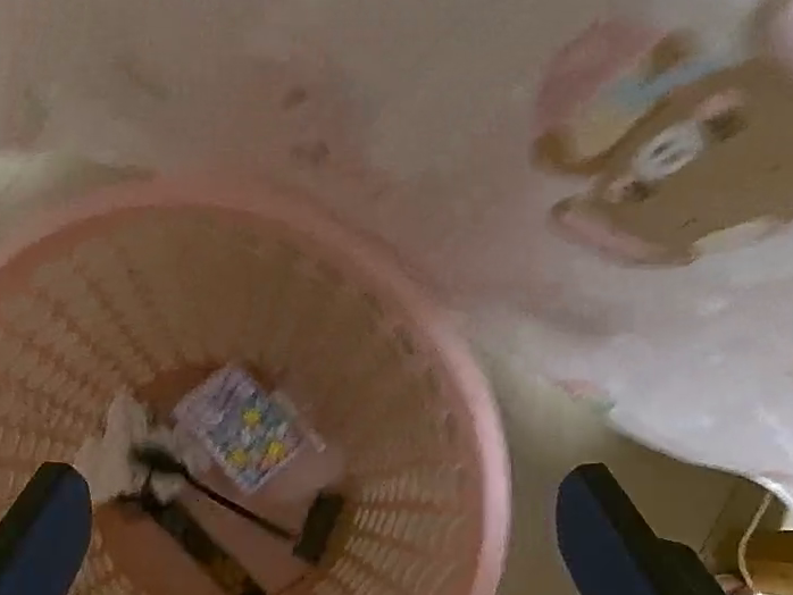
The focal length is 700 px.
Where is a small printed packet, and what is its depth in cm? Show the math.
Pixel: (247, 428)
Edges: (205, 381), (284, 467)
Size in pixels = √((284 - 205)² + (467 - 381)²) = 117 px
True size ≈ 7.7 cm
Distance from the camera = focal length × true size / size in pixels = 700 × 7.7 / 117 = 46.1 cm
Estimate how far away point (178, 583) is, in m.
0.417
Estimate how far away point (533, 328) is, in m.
0.224
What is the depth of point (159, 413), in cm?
44.6
